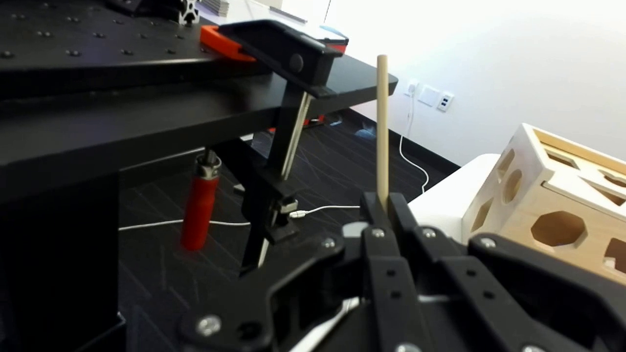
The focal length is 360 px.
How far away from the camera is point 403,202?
0.157 m

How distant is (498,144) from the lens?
8.721 feet

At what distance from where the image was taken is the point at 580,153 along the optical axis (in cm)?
40.2

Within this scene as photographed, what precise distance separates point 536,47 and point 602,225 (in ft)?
8.317

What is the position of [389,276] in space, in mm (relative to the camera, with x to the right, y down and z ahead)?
(20, 27, 96)

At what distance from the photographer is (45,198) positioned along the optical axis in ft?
0.735

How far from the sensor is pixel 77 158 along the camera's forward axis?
13.1cm

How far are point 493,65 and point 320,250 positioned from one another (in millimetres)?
2853

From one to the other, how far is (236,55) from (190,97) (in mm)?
51

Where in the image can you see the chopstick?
[383, 122]

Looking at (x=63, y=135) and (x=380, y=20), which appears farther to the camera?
(x=380, y=20)

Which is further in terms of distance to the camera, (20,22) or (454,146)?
(454,146)

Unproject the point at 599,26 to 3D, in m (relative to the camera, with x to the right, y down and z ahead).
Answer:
(1.674, -0.889, 2.120)

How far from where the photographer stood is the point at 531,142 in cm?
36.1

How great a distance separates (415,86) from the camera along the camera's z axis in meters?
2.973

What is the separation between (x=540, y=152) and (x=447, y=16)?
2.713 meters

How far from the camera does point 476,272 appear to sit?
0.098 metres

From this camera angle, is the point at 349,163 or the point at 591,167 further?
the point at 349,163
